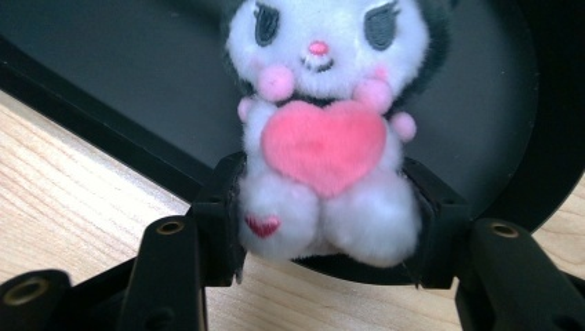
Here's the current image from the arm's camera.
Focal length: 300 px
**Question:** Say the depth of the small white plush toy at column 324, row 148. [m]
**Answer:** 0.066 meters

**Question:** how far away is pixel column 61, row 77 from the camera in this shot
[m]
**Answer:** 0.129 meters

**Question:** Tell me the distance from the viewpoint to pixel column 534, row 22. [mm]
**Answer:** 127 millimeters

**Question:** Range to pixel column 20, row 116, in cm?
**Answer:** 13.0 centimeters

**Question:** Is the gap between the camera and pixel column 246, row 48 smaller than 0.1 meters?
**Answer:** Yes

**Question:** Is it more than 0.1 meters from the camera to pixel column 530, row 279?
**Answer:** No

